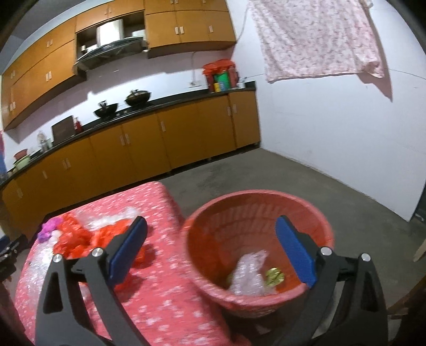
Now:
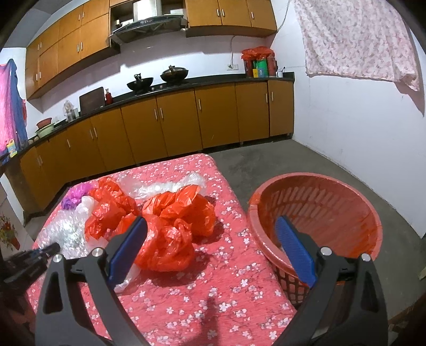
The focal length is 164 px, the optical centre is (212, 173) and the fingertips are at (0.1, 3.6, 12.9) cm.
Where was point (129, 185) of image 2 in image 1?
[85, 219]
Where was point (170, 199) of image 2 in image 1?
[109, 232]
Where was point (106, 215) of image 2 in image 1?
[69, 245]
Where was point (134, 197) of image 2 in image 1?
[89, 229]
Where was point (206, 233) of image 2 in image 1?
[140, 260]
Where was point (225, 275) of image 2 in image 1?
[153, 295]
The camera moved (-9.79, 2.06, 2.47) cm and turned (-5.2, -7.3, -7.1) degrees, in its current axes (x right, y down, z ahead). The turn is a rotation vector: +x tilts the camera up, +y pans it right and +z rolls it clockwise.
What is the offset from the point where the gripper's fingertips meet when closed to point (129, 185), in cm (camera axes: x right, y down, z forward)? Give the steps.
Match in image 1: (85, 219)
Lens distortion: too large to triangulate
Depth by eye ≈ 29.3 cm
Right of the camera ≈ -16.3 cm
Down from the camera ≈ 2.3 cm
From the fingertips = (right, down, depth) - fingertips = (-16.3, 2.3, 29.3) - (0.1, 3.6, 12.9) = (-16.4, -1.3, 16.4) cm
Between the fingers? no
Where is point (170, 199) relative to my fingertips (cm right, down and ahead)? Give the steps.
Match in image 1: (109, 232)
Lens distortion: too large to triangulate
Depth by eye ≈ 23.8 cm
Right of the camera ≈ -6.3 cm
Down from the camera ≈ 3.9 cm
From the fingertips = (right, down, depth) - fingertips = (-6.3, 3.9, 23.8) - (0.1, 3.6, 12.9) = (-6.4, 0.3, 10.9) cm
Between the fingers? no
